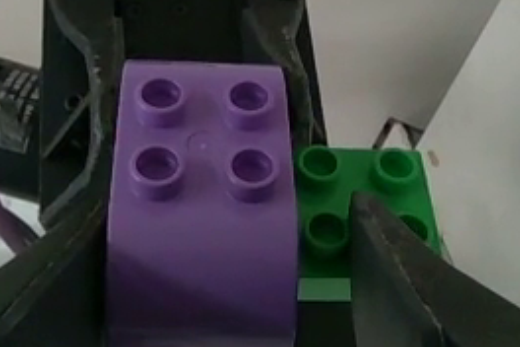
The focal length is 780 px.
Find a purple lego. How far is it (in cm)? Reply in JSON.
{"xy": [203, 202], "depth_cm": 13.2}
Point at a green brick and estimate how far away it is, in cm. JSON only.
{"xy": [329, 172], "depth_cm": 15.2}
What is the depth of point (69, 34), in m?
0.218
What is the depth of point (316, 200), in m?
0.148
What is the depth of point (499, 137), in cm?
59.4
